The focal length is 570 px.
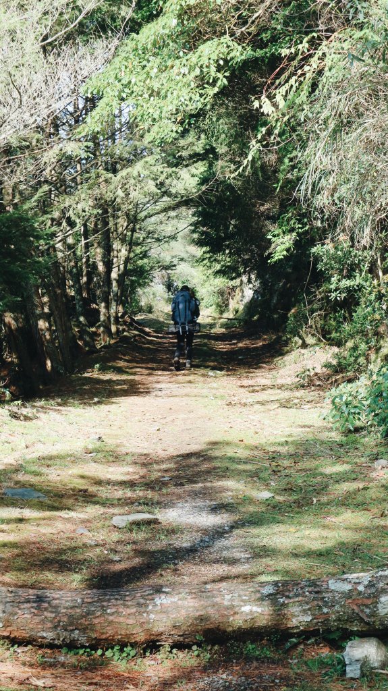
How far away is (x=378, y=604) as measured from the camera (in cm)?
319

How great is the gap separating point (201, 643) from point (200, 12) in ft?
33.5

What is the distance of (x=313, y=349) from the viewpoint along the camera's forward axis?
1500 centimetres

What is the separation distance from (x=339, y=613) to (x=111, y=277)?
2312 cm

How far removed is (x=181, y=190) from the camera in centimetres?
2045

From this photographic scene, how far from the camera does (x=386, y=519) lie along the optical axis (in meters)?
5.32

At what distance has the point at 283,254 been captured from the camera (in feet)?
43.4

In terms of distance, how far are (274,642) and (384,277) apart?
909cm

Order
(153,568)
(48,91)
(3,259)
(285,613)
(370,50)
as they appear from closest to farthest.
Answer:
(285,613) < (153,568) < (370,50) < (3,259) < (48,91)

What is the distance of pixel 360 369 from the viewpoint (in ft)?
37.5

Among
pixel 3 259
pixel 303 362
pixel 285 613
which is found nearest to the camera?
pixel 285 613

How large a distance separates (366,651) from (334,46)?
26.4ft

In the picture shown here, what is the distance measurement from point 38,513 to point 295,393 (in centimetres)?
813

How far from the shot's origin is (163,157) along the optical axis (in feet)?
59.3

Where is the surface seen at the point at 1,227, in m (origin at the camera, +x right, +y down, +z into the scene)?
(-2.96, -1.82, 8.77)

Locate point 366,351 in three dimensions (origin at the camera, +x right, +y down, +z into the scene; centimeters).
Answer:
(339, 13, 1122)

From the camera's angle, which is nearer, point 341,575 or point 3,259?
point 341,575

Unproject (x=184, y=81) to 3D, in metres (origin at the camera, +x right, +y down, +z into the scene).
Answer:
(-0.17, -4.75, 10.22)

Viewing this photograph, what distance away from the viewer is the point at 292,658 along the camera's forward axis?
320cm

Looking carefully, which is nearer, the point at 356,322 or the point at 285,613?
the point at 285,613

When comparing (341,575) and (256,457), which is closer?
(341,575)

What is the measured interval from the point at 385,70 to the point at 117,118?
10835 millimetres

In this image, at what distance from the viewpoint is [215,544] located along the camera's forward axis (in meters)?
5.04
